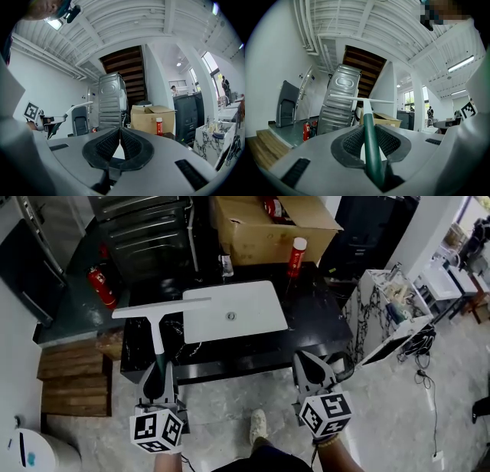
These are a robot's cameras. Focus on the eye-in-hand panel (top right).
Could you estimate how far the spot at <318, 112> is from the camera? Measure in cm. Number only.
228.2

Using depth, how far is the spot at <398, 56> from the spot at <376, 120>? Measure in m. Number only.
1.722

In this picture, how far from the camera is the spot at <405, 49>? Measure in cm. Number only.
118.1

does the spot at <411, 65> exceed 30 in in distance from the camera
Yes.

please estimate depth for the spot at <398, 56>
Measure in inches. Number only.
50.7

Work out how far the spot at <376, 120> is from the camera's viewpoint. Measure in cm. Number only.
70.9

